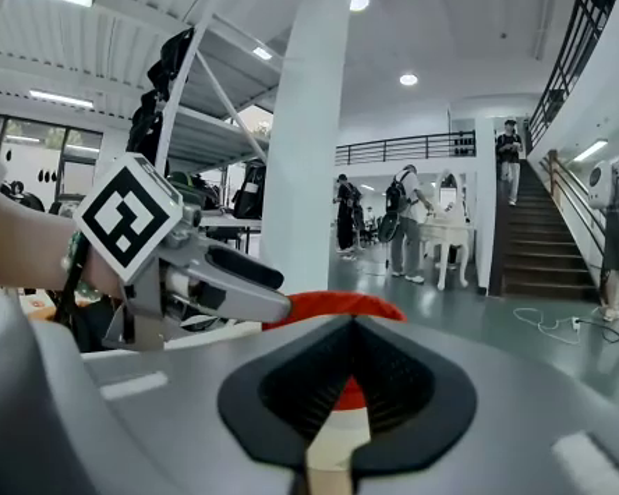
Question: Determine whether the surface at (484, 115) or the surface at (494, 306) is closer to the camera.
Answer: I'd say the surface at (494, 306).

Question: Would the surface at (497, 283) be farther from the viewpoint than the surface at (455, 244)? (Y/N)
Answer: N

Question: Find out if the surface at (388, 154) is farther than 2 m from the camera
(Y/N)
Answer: Y

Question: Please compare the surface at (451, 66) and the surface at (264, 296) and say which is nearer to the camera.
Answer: the surface at (264, 296)

